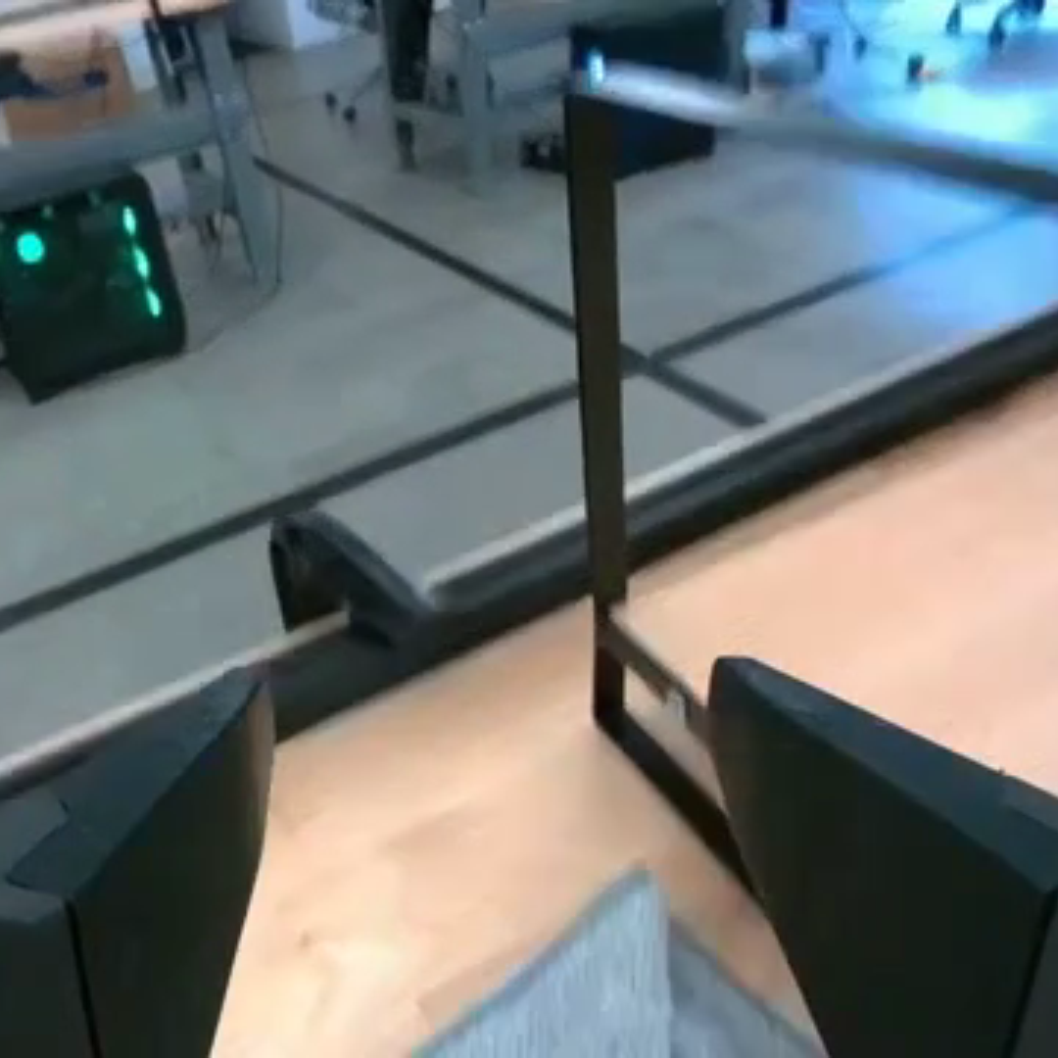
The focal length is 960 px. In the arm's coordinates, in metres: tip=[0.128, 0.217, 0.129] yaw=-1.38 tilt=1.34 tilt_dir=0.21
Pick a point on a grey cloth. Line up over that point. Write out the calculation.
Grey cloth: at (627, 985)
Where the gripper would land: below the picture
Error right in the picture ≈ 0.024 m
Error up in the picture ≈ 0.029 m
Picture right, in the arm's axes = (cos(yaw), sin(yaw)) = (cos(-1.38), sin(-1.38)) = (0.190, -0.982)
Picture up, in the arm's axes = (-sin(yaw), cos(yaw)) = (0.982, 0.190)
Move = error right × picture right + error up × picture up = 0.024 × (0.190, -0.982) + 0.029 × (0.982, 0.190) = (0.033, -0.018) m
Target = tip + move = (0.128, 0.217) + (0.033, -0.018) = (0.161, 0.199) m
Length of the move = √(0.033² + (-0.018)²) = 0.038 m
Already lined up (within 0.02 m)? 0.038 ≥ 0.02, so no
